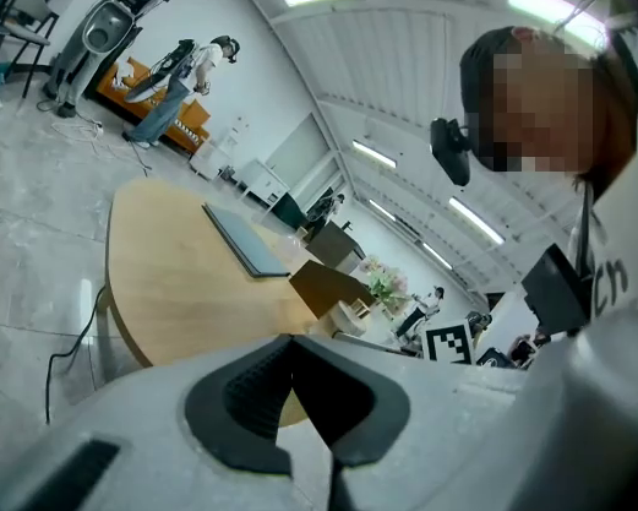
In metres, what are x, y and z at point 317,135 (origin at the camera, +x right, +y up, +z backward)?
(0.043, 3.256, -4.472)

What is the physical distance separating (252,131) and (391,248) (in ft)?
16.706

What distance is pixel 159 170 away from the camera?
1.258 metres

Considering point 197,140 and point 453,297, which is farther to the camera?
point 453,297

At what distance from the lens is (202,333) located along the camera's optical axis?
0.144m

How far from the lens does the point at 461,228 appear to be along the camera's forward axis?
3.765 metres

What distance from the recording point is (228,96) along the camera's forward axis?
2.353m

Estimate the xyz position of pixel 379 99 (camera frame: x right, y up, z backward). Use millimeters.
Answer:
(1122, 2634, -2559)

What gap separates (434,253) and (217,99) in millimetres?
6705

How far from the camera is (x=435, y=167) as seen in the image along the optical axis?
120.69 inches

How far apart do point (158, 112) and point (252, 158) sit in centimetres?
259.3

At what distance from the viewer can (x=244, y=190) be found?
4.011 metres

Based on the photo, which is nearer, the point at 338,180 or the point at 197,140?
the point at 197,140

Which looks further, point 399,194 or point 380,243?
point 380,243

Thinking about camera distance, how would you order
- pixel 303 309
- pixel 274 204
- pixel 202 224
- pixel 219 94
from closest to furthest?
pixel 202 224 < pixel 303 309 < pixel 219 94 < pixel 274 204

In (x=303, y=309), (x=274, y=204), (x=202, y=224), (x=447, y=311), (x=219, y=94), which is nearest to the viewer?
(x=202, y=224)

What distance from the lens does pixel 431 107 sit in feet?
6.549

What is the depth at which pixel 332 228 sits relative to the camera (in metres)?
2.268

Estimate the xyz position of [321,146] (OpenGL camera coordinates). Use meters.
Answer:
(0.139, 3.149, -4.872)

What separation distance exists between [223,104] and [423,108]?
10.813ft

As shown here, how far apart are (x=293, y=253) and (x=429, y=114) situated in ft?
10.199

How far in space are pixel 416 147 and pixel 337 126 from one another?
234.2 cm

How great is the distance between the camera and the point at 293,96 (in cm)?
316.0
